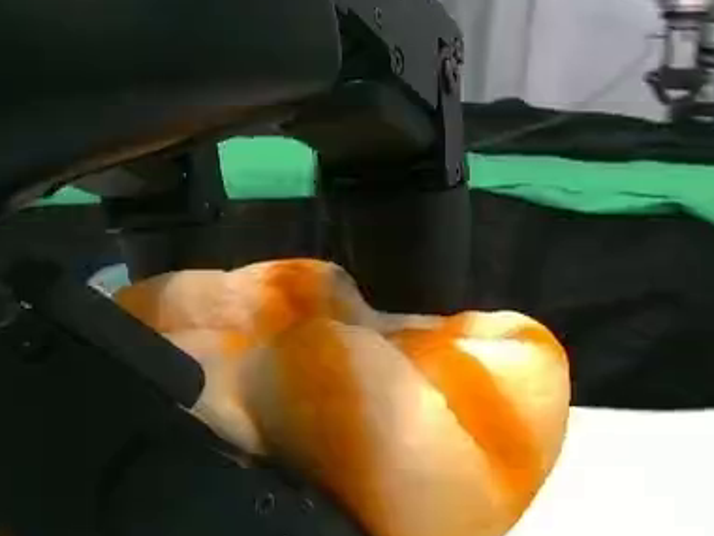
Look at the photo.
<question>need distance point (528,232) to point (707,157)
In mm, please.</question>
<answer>382</answer>
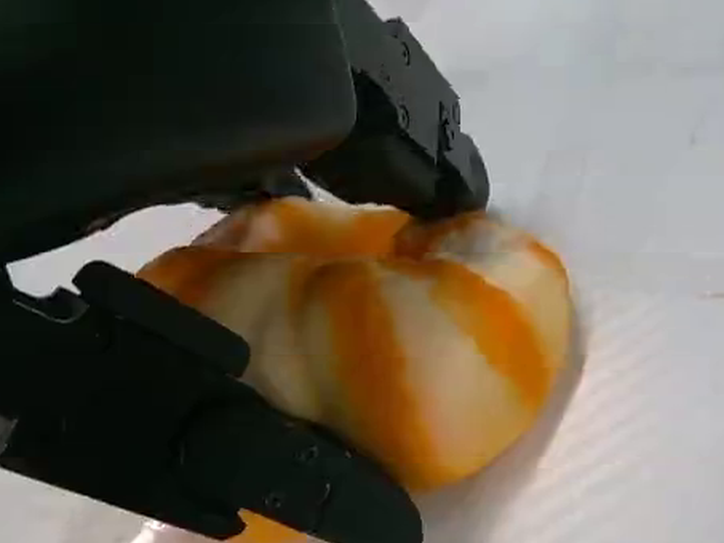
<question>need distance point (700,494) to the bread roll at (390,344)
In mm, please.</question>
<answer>69</answer>
